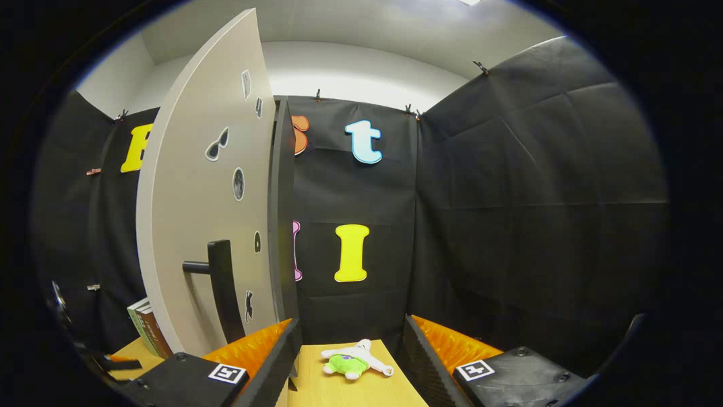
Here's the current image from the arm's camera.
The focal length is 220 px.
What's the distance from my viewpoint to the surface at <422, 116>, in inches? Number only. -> 40.6
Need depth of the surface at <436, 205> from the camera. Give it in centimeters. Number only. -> 90.8
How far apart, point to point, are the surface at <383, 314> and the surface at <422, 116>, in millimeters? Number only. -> 1182
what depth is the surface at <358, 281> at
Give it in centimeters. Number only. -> 93.9
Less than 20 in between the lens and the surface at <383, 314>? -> No.
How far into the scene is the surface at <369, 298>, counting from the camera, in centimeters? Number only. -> 94.7
